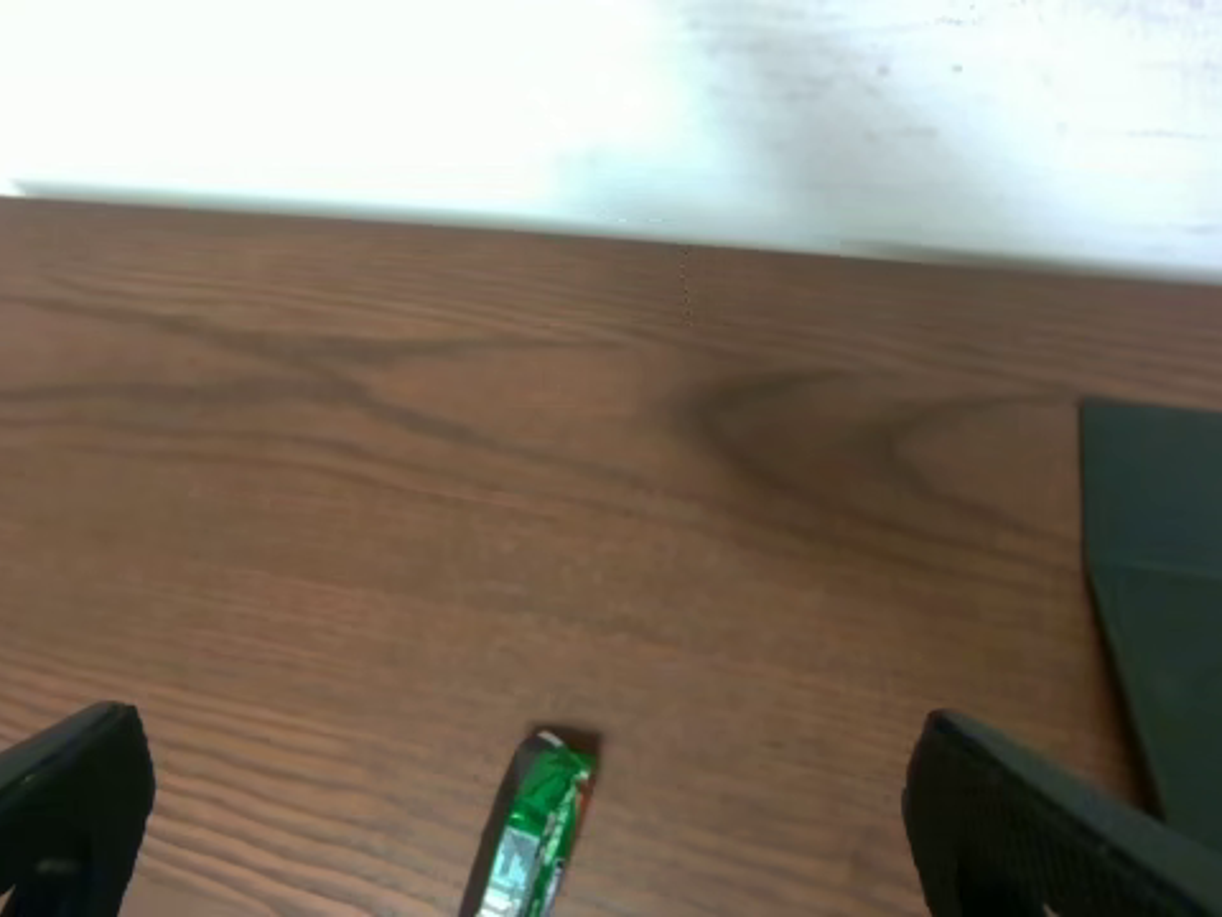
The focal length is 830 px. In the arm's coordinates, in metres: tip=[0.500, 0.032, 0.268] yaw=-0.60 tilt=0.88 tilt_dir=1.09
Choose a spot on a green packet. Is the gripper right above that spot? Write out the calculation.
Green packet: at (533, 824)
Where the gripper would land: (607, 801)
Offset right in the image ≈ -0.028 m
Offset up in the image ≈ -0.008 m
Image right, in the arm's axes = (cos(yaw), sin(yaw)) = (cos(-0.60), sin(-0.60)) = (0.825, -0.565)
Image up, in the arm's axes = (-sin(yaw), cos(yaw)) = (0.565, 0.825)
Move = offset right × image right + offset up × image up = -0.028 × (0.825, -0.565) + (-0.008) × (0.565, 0.825) = (-0.028, 0.009) m
Goal = tip + move = (0.500, 0.032) + (-0.028, 0.009) = (0.472, 0.041) m
Distance to move = √((-0.028)² + 0.009²) = 0.029 m
Lined up (within 0.02 m)? 0.029 ≥ 0.02, so no
